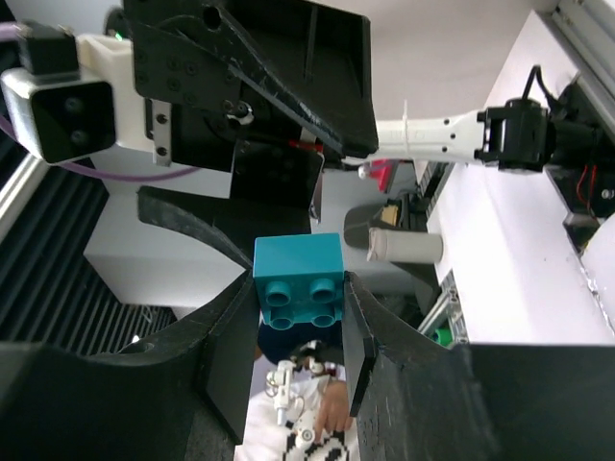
Q: Which has the lower depth value, the spot at pixel column 311, row 45 or the spot at pixel column 385, row 59?
A: spot at pixel column 311, row 45
Q: Is the spot at pixel column 429, row 195 at less than 2000 millimeters from the camera? True or false?
A: True.
Q: Give me the depth of the spot at pixel column 240, row 154. (in millimetres) A rough figure will do. Leave out the unit.
A: 209
Q: What's the depth of the spot at pixel column 285, row 254 in this frame in millimetres? A rough figure will do. Leave out the unit.
A: 133
Q: Is the spot at pixel column 273, row 307 nearer to the camera than the spot at pixel column 66, row 331, or the other way round?
A: spot at pixel column 273, row 307
Q: need distance the spot at pixel column 285, row 254 to the spot at pixel column 240, row 154
(in millimetres) A rough figure will do. Leave out the unit.
A: 96
Q: If you measured straight from the spot at pixel column 429, row 195 to the spot at pixel column 311, row 45 with a ruler, what would you get in millimetres? A rough figure will do. Leave out the unit.
A: 1036
Q: Q: distance between the spot at pixel column 273, row 307 and the spot at pixel column 66, row 331 in millimetres? A rough figure will do. Leave out the unit.
A: 3182
